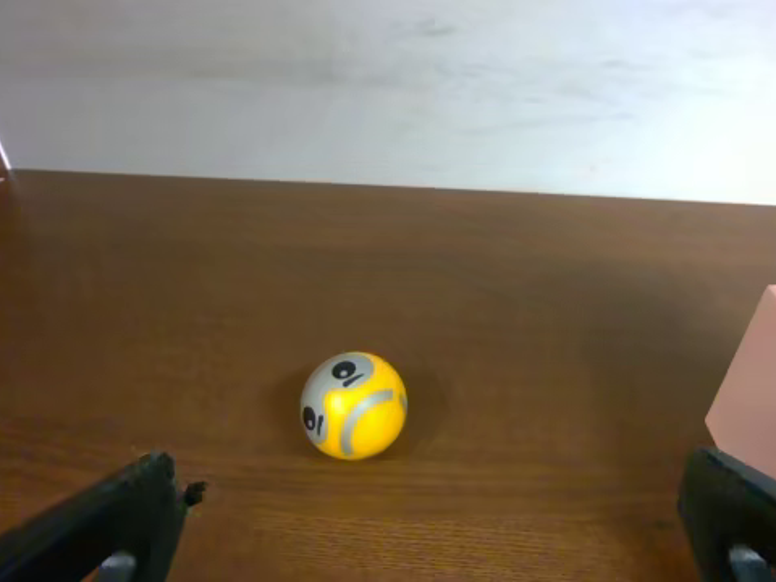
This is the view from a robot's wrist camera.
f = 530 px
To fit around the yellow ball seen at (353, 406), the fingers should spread 5.7 centimeters.
